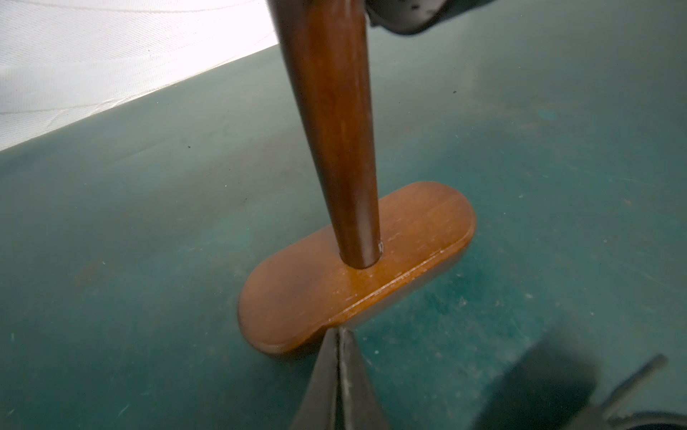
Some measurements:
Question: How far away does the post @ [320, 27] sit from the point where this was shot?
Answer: Around 4.7 centimeters.

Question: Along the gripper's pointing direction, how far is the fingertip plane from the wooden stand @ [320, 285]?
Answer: Around 2.0 centimeters.

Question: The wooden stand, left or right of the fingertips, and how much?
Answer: Left 0.8 centimeters.

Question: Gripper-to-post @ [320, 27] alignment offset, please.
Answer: Left 0.4 centimeters, then up 9.6 centimeters.

